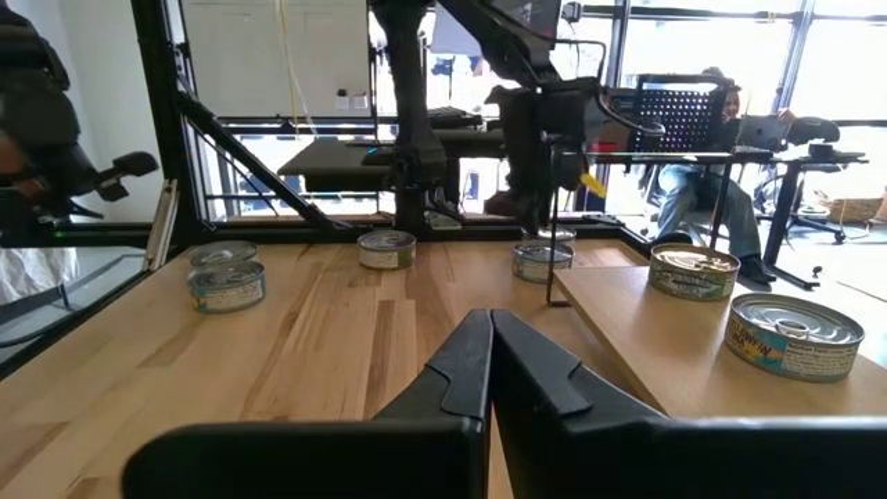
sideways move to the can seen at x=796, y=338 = right by 0.237 metres
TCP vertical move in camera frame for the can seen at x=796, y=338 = down
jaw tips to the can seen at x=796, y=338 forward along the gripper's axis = 0.184 metres
